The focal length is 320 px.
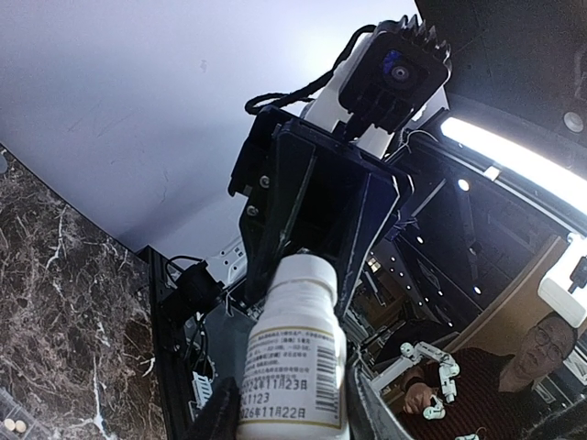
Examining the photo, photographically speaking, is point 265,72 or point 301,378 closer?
point 301,378

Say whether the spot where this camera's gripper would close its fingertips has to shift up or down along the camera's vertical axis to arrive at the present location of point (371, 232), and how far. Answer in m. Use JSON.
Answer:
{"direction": "up", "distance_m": 0.049}

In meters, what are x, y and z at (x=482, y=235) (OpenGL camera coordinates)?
(2.683, -0.190, -3.709)

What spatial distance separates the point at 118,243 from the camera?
2.041ft

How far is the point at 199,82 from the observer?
596 mm

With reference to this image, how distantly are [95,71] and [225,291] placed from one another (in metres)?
0.501

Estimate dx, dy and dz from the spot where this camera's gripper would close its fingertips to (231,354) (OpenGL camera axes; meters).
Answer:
(-0.131, -0.263, -0.605)

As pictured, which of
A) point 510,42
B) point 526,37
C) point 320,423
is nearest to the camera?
point 320,423

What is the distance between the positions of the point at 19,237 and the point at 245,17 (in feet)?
1.915

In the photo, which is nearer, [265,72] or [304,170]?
[304,170]

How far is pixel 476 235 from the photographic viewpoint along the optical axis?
3.809 meters

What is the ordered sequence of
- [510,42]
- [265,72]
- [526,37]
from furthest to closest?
[510,42]
[526,37]
[265,72]

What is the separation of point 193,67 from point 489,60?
111.68 inches

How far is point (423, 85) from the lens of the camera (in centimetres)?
11.8

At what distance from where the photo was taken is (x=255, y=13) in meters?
0.558

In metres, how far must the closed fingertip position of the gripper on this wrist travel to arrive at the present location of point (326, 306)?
0.030

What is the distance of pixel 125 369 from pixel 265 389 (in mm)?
425

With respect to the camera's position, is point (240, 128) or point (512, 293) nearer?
point (240, 128)

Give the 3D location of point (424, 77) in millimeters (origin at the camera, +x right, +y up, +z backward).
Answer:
(58, 61, -115)

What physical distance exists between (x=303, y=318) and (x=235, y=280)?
0.467 meters

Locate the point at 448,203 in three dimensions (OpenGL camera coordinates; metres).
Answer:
(2.244, 0.238, -3.957)

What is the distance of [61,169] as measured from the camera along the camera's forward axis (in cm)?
55.8

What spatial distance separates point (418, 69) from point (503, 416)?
1.029 metres

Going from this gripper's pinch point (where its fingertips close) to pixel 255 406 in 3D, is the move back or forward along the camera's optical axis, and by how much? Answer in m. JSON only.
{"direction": "back", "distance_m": 0.018}

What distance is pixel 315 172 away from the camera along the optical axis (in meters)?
0.169

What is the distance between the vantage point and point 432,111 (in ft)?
2.762

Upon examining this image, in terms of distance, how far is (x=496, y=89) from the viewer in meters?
2.275
